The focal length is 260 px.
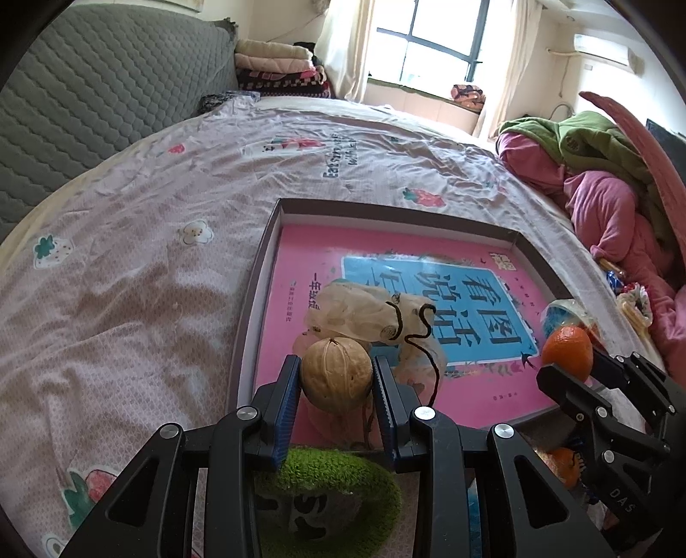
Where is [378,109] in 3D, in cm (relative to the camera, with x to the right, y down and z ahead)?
(21.4, -99.1, 116.0)

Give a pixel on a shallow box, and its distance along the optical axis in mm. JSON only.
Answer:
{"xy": [399, 213], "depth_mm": 269}

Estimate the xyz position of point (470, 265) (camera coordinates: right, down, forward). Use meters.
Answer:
(0.139, -0.030, 0.255)

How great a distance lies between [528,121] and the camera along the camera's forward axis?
662 mm

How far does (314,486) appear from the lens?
0.241 feet

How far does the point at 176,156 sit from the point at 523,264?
1.870ft

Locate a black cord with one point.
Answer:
[398, 319]

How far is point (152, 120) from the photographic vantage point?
1.853 ft

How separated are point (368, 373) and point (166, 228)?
238 millimetres

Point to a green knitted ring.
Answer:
(330, 481)

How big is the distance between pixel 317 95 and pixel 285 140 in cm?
137.5

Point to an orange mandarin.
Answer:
[567, 353]

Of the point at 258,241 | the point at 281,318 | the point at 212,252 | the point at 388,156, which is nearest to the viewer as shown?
the point at 281,318

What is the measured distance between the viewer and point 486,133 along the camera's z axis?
2075 millimetres

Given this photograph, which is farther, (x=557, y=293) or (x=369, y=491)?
(x=557, y=293)

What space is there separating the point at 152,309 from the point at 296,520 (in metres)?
0.173

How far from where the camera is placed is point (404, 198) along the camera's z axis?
0.354 meters

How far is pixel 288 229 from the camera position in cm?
25.4

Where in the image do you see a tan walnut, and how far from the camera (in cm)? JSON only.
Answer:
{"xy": [335, 374], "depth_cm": 10.3}

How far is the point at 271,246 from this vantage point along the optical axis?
0.215 m

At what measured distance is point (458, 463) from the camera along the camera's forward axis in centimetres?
5.4
